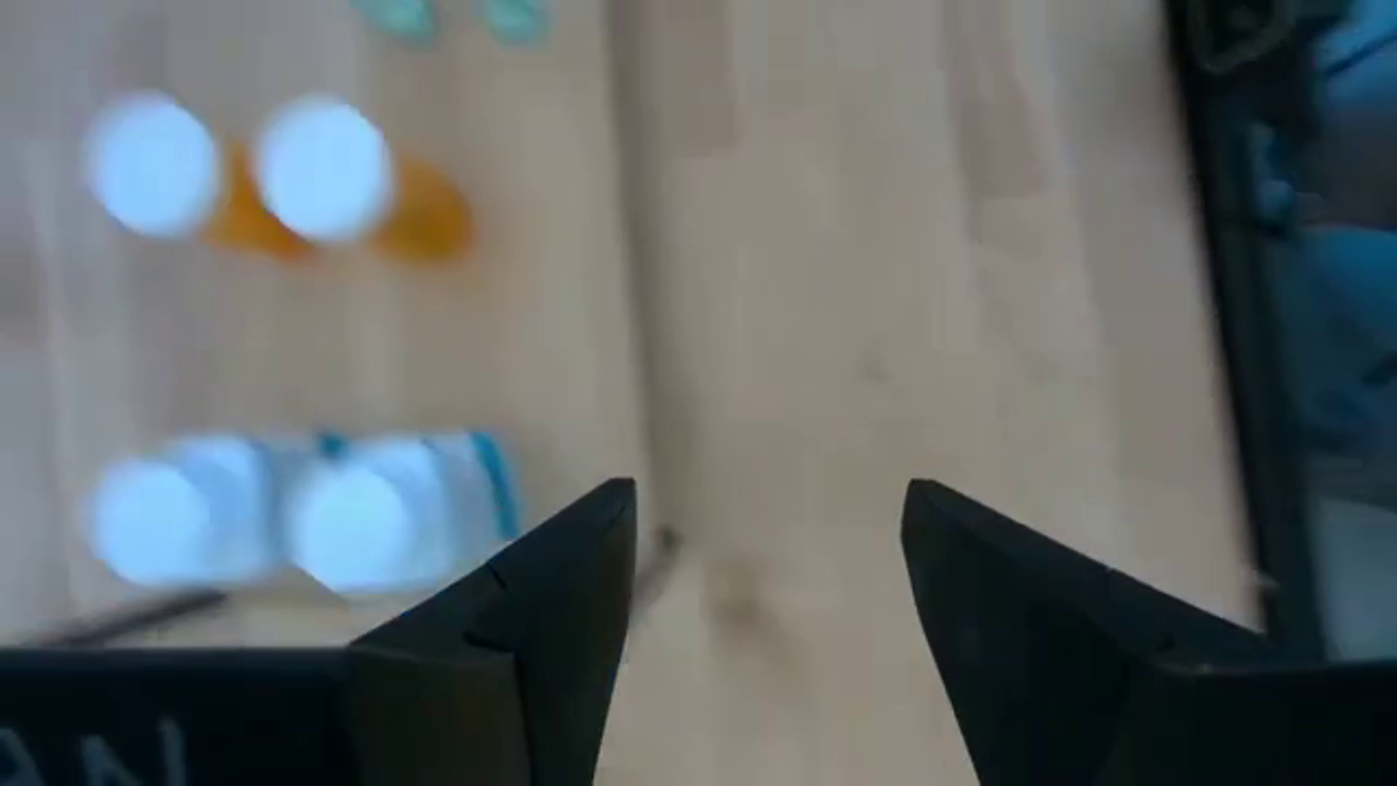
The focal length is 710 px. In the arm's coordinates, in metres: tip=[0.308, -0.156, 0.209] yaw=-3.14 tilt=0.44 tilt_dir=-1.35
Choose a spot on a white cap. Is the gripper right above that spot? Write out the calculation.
White cap: pixel (153, 149)
Going straight down, the gripper lands at: (776, 479)
Offset right in the image ≈ -0.208 m
Offset up in the image ≈ 0.114 m
Image right, in the arm's axes = (cos(yaw), sin(yaw)) = (cos(-3.14), sin(-3.14)) = (-1.000, -0.002)
Image up, in the arm's axes = (-sin(yaw), cos(yaw)) = (0.002, -1.000)
Move = offset right × image right + offset up × image up = -0.208 × (-1.000, -0.002) + 0.114 × (0.002, -1.000) = (0.208, -0.114) m
Target = tip + move = (0.308, -0.156) + (0.208, -0.114) = (0.516, -0.270) m
Distance to move = √(0.208² + (-0.114)²) = 0.237 m
Lined up (within 0.02 m)? 0.237 ≥ 0.02, so no
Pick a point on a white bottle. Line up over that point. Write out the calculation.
White bottle: pixel (400, 520)
Going straight down, the gripper lands at: (776, 479)
Offset right in the image ≈ -0.110 m
Offset up in the image ≈ -0.009 m
Image right, in the arm's axes = (cos(yaw), sin(yaw)) = (cos(-3.14), sin(-3.14)) = (-1.000, -0.002)
Image up, in the arm's axes = (-sin(yaw), cos(yaw)) = (0.002, -1.000)
Move = offset right × image right + offset up × image up = -0.110 × (-1.000, -0.002) + (-0.009) × (0.002, -1.000) = (0.110, 0.009) m
Target = tip + move = (0.308, -0.156) + (0.110, 0.009) = (0.418, -0.147) m
Distance to move = √(0.110² + 0.009²) = 0.110 m
Already lined up (within 0.02 m)? 0.110 ≥ 0.02, so no
